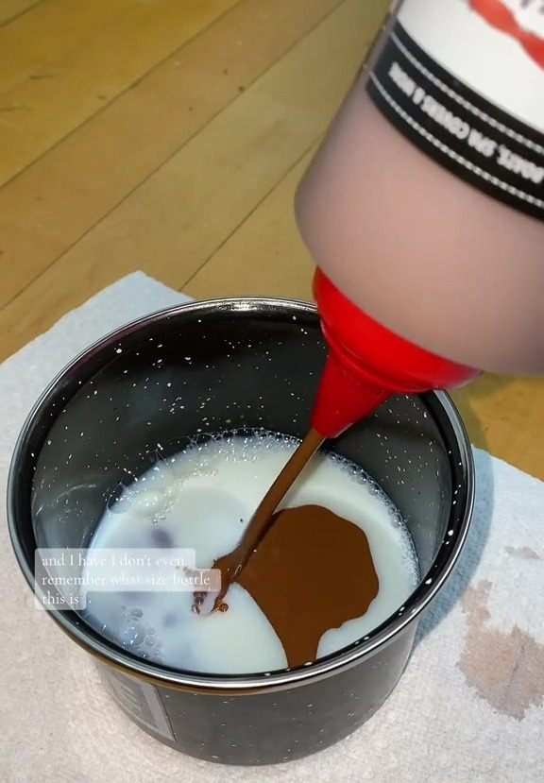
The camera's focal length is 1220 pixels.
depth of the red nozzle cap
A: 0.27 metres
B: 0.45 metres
A
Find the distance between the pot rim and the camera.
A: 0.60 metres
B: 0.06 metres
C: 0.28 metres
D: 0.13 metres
C
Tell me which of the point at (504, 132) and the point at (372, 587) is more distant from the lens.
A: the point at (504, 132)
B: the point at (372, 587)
B
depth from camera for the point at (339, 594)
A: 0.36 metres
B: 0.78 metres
A
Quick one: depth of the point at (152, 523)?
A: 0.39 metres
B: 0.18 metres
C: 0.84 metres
A
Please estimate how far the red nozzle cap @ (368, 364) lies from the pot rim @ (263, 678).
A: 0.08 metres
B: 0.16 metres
A
